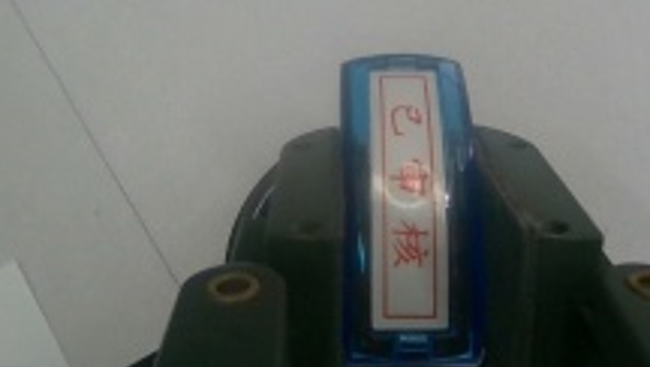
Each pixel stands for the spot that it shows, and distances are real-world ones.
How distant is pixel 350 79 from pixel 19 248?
0.103m

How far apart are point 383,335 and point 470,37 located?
4.32 inches

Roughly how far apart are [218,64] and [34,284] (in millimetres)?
72

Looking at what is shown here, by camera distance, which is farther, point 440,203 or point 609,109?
point 609,109

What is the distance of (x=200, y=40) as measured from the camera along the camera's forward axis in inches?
7.19

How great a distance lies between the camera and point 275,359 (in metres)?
0.062

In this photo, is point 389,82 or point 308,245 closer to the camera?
point 308,245

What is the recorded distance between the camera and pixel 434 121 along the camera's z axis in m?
0.097

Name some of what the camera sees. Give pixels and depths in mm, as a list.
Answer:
- glossy blue plastic stamp (410, 218): 92 mm

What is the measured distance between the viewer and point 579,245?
7.4 centimetres

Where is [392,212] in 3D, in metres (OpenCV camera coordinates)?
(0.010, 0.004, 0.093)

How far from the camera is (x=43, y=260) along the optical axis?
0.537 feet

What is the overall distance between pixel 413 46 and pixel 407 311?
0.338ft

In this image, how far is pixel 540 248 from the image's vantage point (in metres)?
0.074

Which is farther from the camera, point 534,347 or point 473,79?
point 473,79

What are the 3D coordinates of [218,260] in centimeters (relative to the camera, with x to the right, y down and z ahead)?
(-2.6, 1.8, 16.0)

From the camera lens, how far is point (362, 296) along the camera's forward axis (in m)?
0.092

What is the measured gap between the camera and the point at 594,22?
17.6 centimetres
